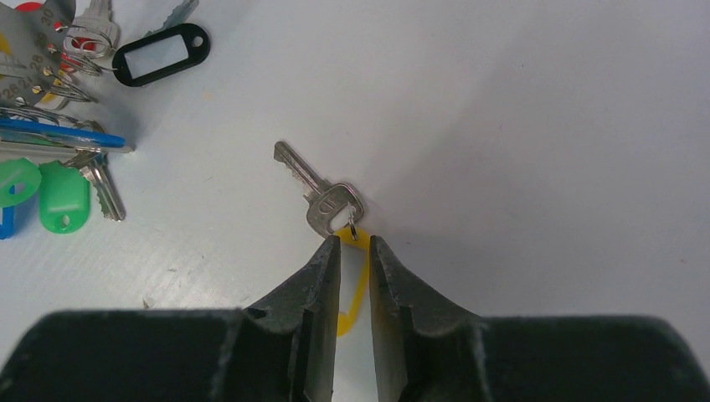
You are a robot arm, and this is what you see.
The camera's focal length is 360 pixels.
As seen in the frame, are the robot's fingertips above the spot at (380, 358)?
yes

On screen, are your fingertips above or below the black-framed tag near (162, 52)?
below

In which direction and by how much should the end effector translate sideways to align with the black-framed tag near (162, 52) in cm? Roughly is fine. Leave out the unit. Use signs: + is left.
+9

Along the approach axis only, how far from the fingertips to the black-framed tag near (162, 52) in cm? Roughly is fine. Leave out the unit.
9

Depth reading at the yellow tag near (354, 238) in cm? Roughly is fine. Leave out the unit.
16

